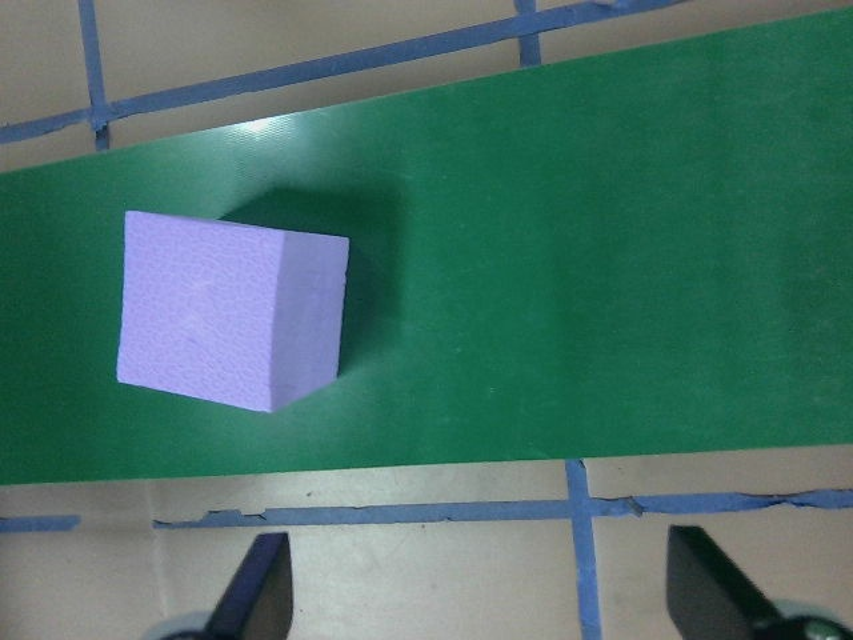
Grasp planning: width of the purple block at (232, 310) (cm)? Somewhere near 8.1 centimetres.
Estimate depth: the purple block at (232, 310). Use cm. Looks like 20.3 centimetres.
